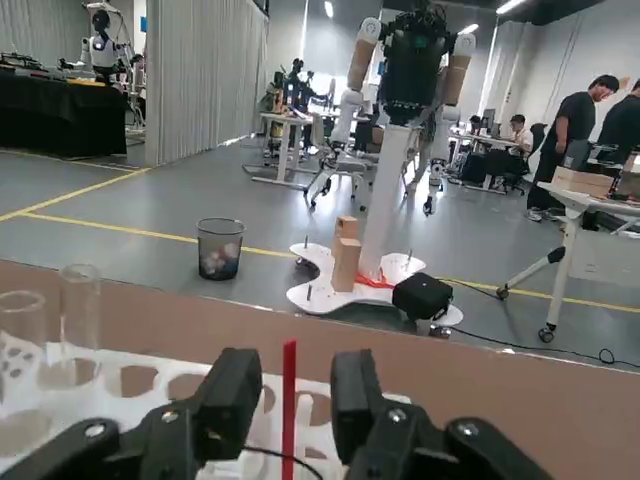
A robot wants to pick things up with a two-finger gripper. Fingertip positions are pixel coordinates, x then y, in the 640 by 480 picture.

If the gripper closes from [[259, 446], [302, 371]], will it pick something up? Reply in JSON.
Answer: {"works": true}

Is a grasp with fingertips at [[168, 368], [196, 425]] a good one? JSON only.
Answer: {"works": false, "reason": "misses"}

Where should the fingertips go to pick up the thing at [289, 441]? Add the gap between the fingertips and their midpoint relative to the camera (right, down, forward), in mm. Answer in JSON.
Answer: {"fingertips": [[266, 423], [309, 398]], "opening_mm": 22, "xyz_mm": [-13, 65, 151]}

